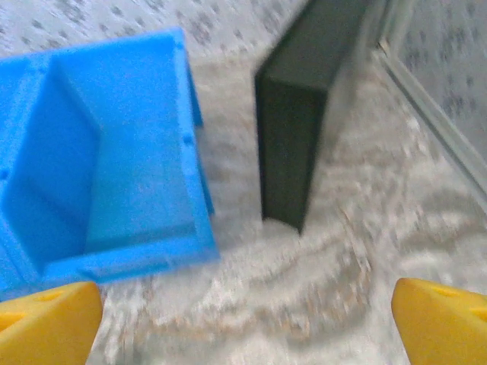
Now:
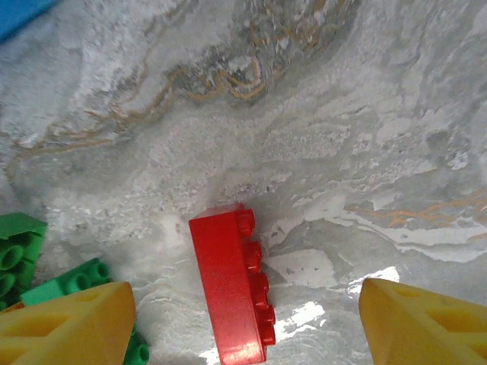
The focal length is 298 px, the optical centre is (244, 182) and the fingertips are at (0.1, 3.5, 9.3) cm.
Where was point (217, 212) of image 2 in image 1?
out of view
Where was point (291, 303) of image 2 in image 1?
out of view
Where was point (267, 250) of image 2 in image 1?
out of view
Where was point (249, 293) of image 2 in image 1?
out of view
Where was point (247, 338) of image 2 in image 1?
out of view
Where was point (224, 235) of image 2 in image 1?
out of view
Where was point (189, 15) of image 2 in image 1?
[276, 284]
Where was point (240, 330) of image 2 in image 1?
out of view
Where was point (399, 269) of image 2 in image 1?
out of view
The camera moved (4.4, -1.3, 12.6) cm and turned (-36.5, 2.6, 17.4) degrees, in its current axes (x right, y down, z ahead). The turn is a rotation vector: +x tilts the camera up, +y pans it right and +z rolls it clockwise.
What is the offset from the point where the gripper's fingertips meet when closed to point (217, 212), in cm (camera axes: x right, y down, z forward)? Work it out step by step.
Match in image 1: out of view, so can't triangulate
Depth ≈ 12.6 cm
Right of the camera = (x - centre x) × depth / focal length = (217 - 244) × 12.6 / 298 = -1.1 cm
Down from the camera = (y - centre y) × depth / focal length = (212 - 182) × 12.6 / 298 = 1.3 cm
Offset = (right, down, depth) - fingertips = (-1.1, 1.3, 12.6) - (0.1, 3.5, 9.3) = (-1.2, -2.2, 3.3) cm
Between the fingers? no
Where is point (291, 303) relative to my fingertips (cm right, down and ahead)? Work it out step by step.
Match in image 1: out of view, so can't triangulate
Depth ≈ 15.0 cm
Right of the camera = (x - centre x) × depth / focal length = (291 - 244) × 15.0 / 298 = 2.4 cm
Down from the camera = (y - centre y) × depth / focal length = (303 - 182) × 15.0 / 298 = 6.1 cm
Offset = (right, down, depth) - fingertips = (2.4, 6.1, 15.0) - (0.1, 3.5, 9.3) = (2.3, 2.6, 5.7) cm
Between the fingers? no
